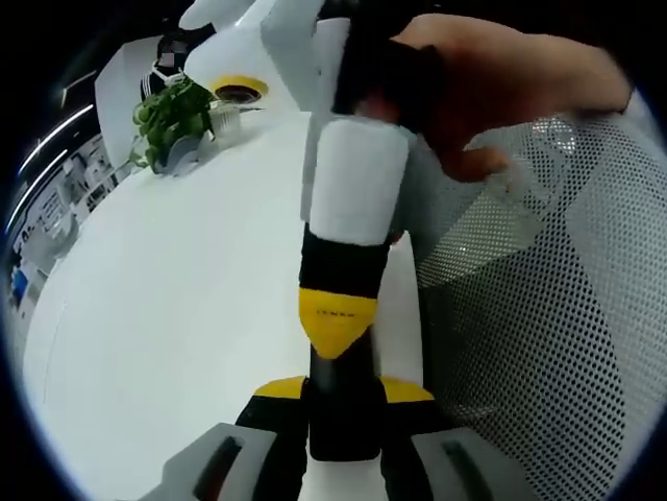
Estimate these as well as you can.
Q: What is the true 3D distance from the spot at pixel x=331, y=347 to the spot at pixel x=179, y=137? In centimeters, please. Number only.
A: 60.0
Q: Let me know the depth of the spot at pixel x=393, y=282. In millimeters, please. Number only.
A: 176
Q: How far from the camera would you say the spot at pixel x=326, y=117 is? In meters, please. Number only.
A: 0.047
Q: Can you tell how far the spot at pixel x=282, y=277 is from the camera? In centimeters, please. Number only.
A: 18.2
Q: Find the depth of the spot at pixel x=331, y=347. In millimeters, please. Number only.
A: 94
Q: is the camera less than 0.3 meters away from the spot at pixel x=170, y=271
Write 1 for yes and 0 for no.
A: 1
